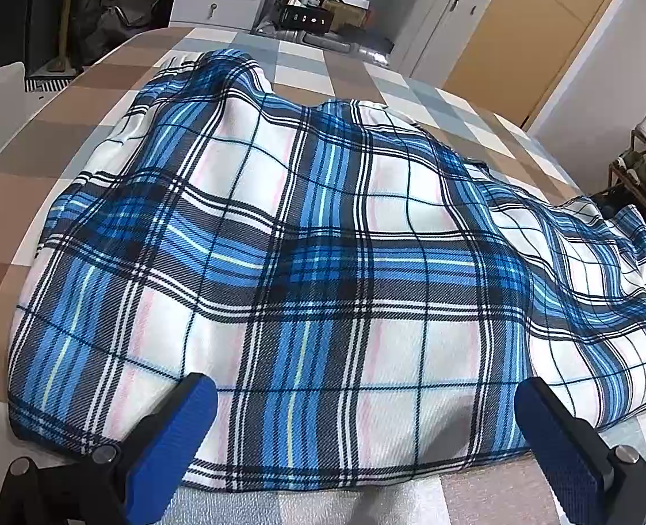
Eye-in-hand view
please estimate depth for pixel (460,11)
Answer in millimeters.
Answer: The depth is 1038 mm.
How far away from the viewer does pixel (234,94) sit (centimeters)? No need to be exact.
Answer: Maybe 18 cm.
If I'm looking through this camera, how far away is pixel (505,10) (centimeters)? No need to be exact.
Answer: Estimated at 134 cm.
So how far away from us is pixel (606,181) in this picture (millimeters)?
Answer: Its depth is about 1394 mm.
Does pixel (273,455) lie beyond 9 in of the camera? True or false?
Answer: false
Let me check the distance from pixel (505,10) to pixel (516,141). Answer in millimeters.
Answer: 1480 mm or so.
